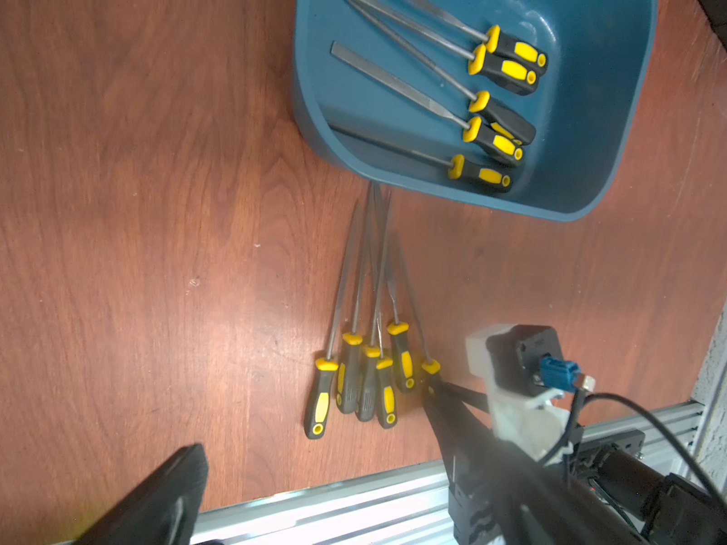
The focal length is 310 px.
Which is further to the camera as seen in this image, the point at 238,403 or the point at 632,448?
the point at 632,448

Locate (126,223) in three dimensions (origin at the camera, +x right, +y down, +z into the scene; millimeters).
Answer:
(-138, -27, 172)

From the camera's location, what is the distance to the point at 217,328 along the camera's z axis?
205 mm

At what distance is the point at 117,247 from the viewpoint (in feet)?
0.57

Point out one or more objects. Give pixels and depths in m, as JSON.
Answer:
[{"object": "teal-blue storage box", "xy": [604, 117], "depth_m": 0.246}]

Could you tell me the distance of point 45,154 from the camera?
15.3 cm

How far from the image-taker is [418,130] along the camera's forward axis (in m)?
0.24

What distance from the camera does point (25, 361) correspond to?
0.539 ft

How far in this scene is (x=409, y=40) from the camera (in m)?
0.22

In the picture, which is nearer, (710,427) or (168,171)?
(168,171)

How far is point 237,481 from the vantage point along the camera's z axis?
0.23m

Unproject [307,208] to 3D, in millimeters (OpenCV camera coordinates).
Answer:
(-40, -42, 215)

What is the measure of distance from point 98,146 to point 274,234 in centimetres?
10.4

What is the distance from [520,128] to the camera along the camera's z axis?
0.838 ft

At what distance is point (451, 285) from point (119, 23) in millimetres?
278

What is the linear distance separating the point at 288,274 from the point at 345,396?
0.10 meters

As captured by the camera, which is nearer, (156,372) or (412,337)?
(156,372)

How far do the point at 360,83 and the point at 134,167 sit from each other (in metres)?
0.15
